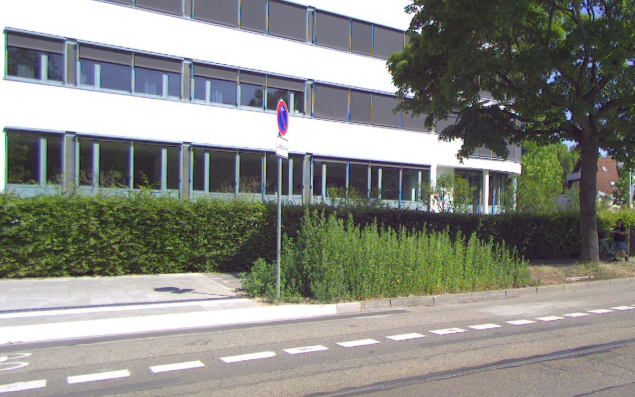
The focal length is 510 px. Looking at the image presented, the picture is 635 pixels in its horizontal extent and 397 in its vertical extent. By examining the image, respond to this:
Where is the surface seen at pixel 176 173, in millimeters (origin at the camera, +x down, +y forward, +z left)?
(-905, 20577, 5350)

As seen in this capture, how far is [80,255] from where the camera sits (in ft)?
38.7

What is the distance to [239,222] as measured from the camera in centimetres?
1331

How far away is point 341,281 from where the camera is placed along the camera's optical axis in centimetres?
928

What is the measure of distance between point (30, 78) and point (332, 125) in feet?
37.3

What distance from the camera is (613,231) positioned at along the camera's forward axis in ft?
59.4

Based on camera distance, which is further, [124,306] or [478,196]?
[478,196]

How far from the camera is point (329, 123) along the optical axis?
2330 cm

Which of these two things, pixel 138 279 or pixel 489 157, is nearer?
pixel 138 279

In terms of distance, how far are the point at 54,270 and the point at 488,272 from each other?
940 centimetres

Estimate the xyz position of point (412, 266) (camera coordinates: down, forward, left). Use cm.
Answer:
(131, 1013, -192)

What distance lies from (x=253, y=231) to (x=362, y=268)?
4.77 m

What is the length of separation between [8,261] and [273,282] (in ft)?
19.3

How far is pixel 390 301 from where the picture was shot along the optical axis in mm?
9249

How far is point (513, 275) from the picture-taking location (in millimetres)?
11358

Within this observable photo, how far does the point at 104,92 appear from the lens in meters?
19.5

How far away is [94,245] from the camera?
470 inches

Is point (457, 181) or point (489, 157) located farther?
point (489, 157)

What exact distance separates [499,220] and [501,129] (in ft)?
12.5

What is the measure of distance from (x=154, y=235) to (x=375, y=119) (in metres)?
14.3

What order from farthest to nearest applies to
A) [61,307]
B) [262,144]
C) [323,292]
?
[262,144], [323,292], [61,307]

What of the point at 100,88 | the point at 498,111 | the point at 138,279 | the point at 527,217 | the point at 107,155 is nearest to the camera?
the point at 138,279

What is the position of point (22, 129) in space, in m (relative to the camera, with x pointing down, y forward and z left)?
(-2.52, 21.41, 11.31)
